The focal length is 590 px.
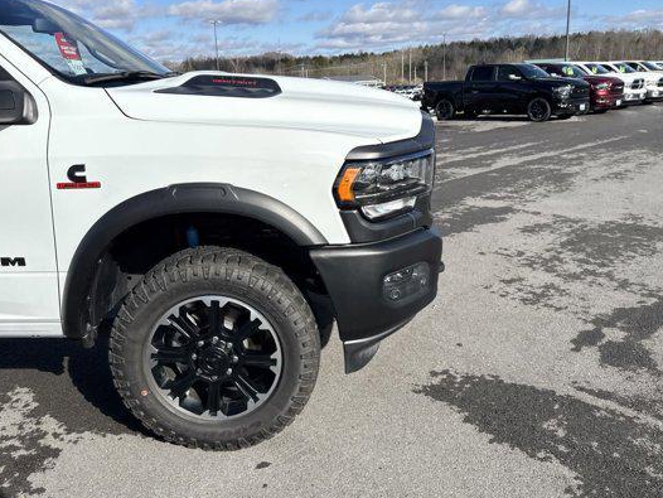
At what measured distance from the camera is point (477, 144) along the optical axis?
13.6m

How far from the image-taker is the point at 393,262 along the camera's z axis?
2.46m

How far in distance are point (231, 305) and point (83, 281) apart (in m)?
0.62

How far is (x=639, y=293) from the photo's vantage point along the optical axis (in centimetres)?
445

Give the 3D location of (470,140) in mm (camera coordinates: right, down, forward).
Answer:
(3362, -2626, 14372)

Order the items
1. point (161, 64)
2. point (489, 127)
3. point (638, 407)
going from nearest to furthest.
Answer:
point (638, 407), point (161, 64), point (489, 127)

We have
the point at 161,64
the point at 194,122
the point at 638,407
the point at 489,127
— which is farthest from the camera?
the point at 489,127

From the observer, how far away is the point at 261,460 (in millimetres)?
2592

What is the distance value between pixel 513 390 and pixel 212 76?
224cm

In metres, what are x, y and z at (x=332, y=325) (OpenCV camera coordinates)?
(0.00, 0.47, 3.65)

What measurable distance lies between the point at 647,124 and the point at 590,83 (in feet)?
10.0

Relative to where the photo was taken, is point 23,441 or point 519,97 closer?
point 23,441

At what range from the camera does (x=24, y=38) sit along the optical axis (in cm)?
255

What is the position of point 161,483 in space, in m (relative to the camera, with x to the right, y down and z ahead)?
(-0.70, 0.97, 2.45)

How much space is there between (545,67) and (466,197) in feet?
48.1

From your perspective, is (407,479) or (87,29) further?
(87,29)

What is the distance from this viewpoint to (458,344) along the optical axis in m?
3.65

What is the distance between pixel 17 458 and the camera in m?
2.59

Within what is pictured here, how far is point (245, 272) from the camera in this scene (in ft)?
8.05

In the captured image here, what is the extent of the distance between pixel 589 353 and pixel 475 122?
641 inches

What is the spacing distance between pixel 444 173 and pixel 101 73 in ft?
25.3

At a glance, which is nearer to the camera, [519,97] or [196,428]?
[196,428]

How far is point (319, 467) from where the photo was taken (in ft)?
8.36
